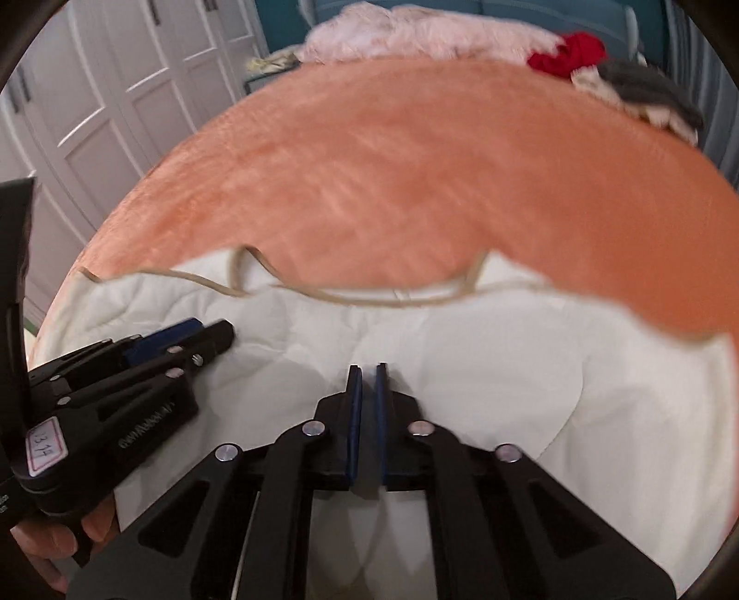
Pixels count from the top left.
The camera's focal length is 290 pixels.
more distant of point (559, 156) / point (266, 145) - Point (266, 145)
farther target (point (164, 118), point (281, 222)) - Point (164, 118)
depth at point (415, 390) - 12.4 centimetres
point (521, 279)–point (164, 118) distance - 150.9 centimetres
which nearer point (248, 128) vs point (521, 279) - Point (521, 279)
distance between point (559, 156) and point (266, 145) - 42.0 centimetres
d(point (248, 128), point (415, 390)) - 57.5 centimetres
